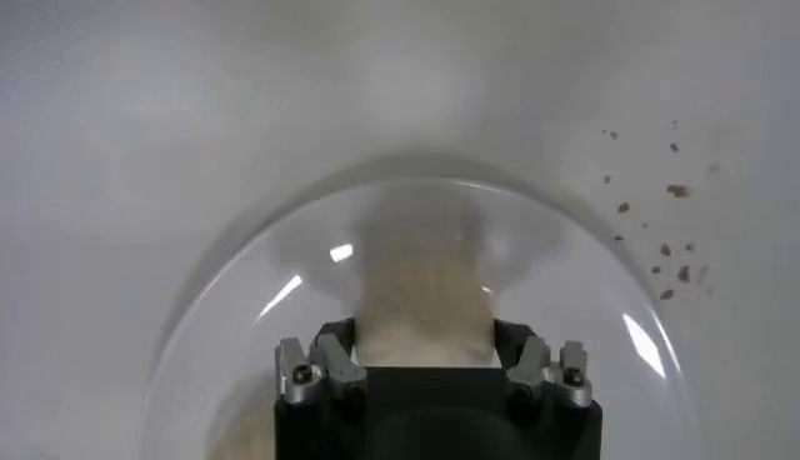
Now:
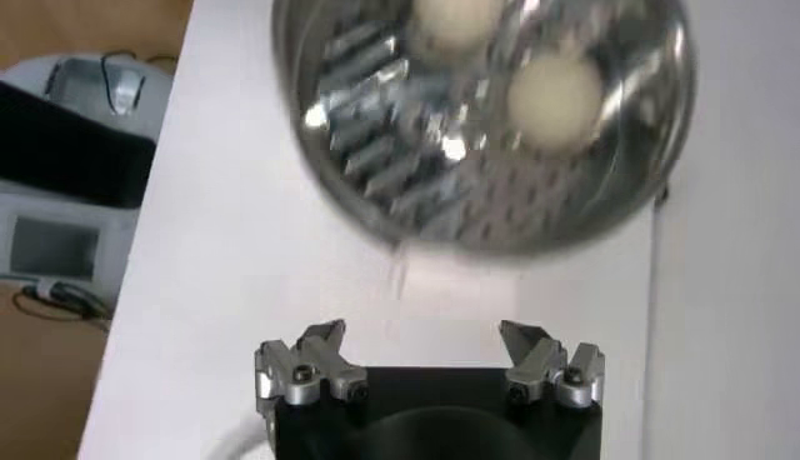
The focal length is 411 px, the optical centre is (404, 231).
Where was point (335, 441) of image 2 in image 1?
on the gripper
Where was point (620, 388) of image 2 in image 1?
out of view
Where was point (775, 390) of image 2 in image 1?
out of view
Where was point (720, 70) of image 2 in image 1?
out of view
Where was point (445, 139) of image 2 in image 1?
out of view
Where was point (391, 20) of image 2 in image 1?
out of view
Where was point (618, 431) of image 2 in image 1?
out of view
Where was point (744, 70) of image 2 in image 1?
out of view
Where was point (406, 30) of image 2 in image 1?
out of view
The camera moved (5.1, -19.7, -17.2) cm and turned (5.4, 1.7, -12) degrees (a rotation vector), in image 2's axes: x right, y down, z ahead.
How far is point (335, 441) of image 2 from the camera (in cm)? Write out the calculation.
In image 1: it moves with the camera, so can't triangulate
Depth ≈ 12.6 cm
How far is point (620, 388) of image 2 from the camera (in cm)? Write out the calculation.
In image 1: out of view, so can't triangulate
Depth ≈ 47.9 cm
